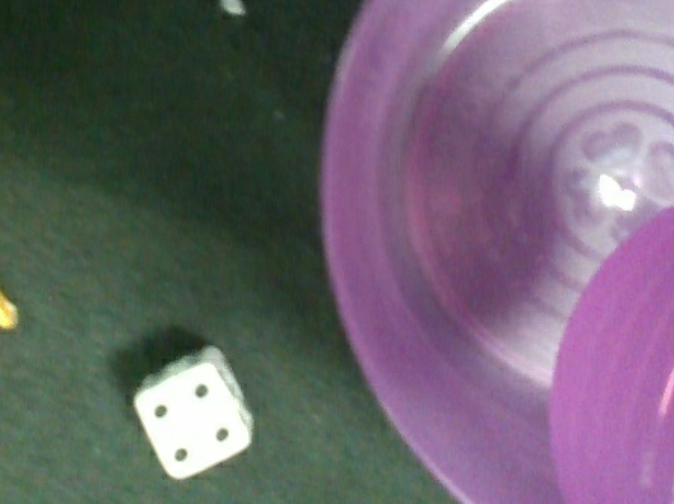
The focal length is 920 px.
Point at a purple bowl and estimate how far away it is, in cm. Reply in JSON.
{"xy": [546, 79], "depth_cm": 18.0}
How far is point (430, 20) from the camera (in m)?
0.171
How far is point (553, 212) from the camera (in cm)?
17.9
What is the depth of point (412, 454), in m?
0.181
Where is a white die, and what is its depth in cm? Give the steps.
Position in the image: (191, 409)
Edge pixels: (149, 436), (240, 391)
Size in the image = sqrt((240 - 149)^2 + (436 - 391)^2) = 102 px
Actual size: about 1.8 cm
Depth = focal length * actual size / size in the image = 920 * 1.8 / 102 = 16.2 cm
